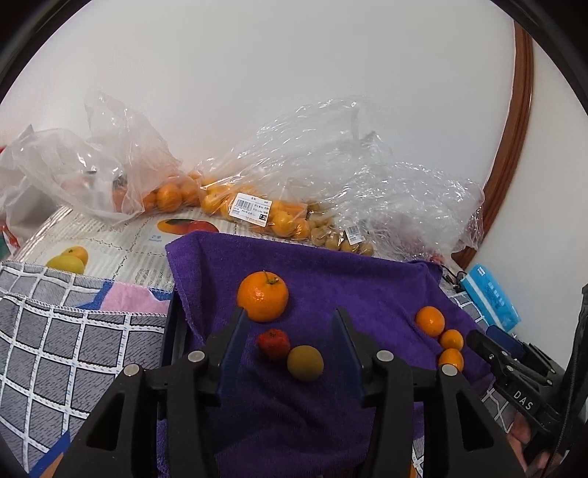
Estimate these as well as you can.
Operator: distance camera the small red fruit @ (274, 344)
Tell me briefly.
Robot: 15.1 cm from the camera.
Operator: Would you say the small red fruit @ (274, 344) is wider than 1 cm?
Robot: yes
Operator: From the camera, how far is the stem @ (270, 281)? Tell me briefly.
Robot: Somewhere near 17.7 cm.
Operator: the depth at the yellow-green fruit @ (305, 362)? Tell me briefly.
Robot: I'd estimate 14.5 cm.
